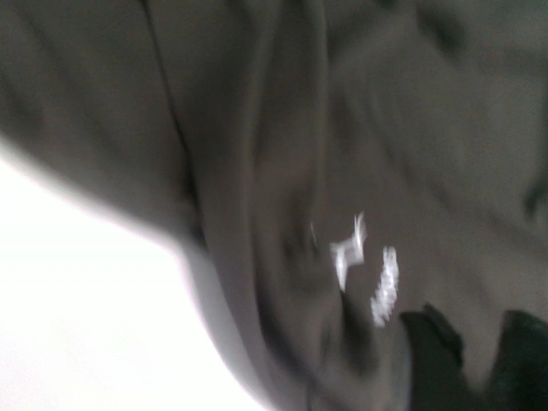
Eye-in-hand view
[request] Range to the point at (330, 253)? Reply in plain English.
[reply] From the look of it, the point at (330, 253) is 31.9 cm from the camera.
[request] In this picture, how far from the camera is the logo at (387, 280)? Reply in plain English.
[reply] In camera coordinates, the logo at (387, 280) has a depth of 33.0 cm.
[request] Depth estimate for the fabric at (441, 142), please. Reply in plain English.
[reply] In camera coordinates, the fabric at (441, 142) has a depth of 35.1 cm.
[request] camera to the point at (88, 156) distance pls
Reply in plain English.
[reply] Along the camera's viewing axis, the point at (88, 156) is 28.7 cm out.
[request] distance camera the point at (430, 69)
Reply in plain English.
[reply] Measured from the camera, the point at (430, 69) is 35.1 cm away.
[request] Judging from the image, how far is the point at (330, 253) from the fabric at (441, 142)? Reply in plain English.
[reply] Straight-line distance, the point at (330, 253) to the fabric at (441, 142): 11.1 cm.
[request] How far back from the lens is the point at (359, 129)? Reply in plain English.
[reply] The photo places the point at (359, 129) at a depth of 33.5 cm.
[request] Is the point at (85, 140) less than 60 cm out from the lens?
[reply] Yep.
